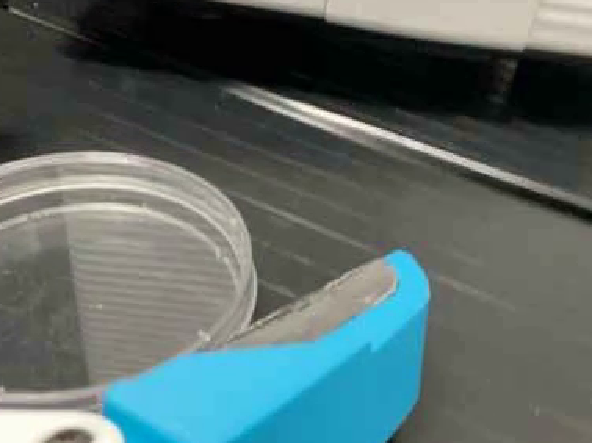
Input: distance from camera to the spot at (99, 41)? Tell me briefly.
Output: 26 cm.
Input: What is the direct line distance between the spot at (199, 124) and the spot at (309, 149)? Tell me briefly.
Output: Around 4 cm.
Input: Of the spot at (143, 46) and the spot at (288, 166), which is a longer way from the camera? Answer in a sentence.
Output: I'd go with the spot at (143, 46).
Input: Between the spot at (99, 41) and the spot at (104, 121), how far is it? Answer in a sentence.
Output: I get 5 cm.
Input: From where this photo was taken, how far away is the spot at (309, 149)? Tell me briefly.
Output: 22 cm.
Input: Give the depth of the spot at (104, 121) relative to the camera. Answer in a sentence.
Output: Its depth is about 22 cm.
